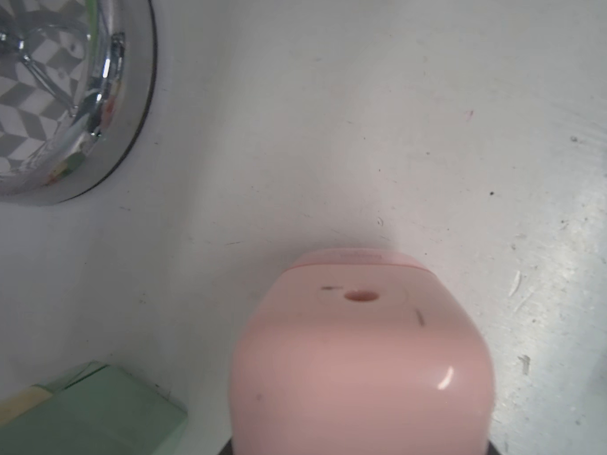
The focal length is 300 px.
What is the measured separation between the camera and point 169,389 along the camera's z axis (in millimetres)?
174

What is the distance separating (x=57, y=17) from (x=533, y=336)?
26.5 centimetres

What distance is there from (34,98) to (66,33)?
0.033m

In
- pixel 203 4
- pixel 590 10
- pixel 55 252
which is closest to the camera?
pixel 590 10

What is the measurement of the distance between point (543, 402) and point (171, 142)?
8.69 inches

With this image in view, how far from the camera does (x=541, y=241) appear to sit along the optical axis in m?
0.126

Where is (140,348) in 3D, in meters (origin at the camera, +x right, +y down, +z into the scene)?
(-0.090, 0.064, 0.176)

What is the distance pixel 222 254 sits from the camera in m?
0.161

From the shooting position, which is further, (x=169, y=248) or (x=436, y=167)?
(x=169, y=248)

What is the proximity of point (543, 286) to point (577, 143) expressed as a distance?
0.201ft

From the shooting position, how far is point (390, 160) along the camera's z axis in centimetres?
13.9

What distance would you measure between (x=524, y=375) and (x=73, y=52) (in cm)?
25.8

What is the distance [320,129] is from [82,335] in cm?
17.5

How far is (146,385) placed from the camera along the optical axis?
175 millimetres

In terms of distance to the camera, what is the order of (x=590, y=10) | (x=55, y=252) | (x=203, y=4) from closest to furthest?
(x=590, y=10) < (x=203, y=4) < (x=55, y=252)

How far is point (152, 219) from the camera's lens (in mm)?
169

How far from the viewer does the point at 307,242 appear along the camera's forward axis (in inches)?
5.93

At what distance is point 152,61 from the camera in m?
0.158

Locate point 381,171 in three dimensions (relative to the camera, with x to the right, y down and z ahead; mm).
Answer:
(38, -25, 140)

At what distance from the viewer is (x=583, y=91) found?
0.119 metres

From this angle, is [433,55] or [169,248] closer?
[433,55]

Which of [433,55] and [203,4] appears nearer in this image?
[433,55]

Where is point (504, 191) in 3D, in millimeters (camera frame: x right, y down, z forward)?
(92, -15, 129)
